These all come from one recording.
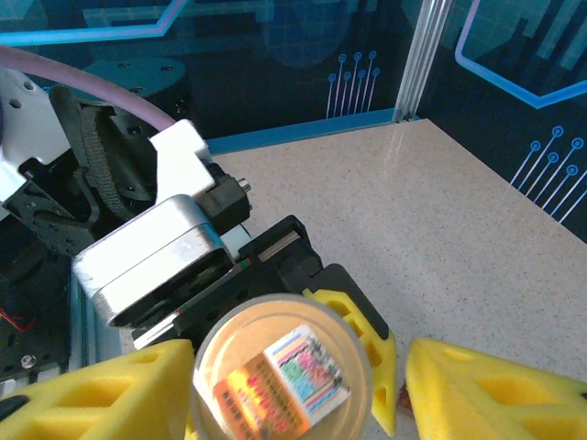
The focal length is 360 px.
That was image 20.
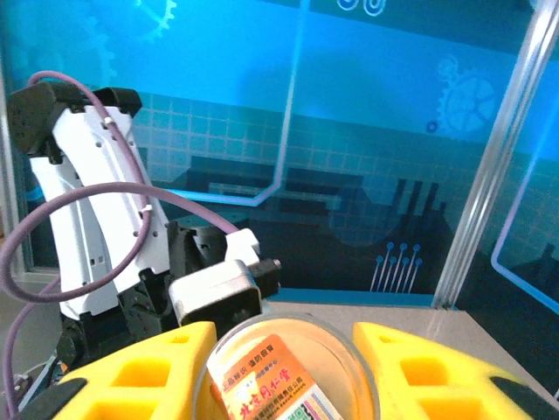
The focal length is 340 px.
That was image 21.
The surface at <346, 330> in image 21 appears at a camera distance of 71.5 centimeters.
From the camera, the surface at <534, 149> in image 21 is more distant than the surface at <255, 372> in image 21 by 65.2 centimeters.
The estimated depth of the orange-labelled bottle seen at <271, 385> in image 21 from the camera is 7.0 centimeters.
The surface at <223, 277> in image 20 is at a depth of 16.6 centimeters.
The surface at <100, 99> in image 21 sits 36.8 centimeters from the camera.
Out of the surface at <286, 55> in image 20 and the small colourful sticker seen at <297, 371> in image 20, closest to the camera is the small colourful sticker seen at <297, 371> in image 20.
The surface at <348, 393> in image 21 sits 7.0 centimeters from the camera.
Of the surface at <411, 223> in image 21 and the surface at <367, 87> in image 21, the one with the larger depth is the surface at <411, 223> in image 21.
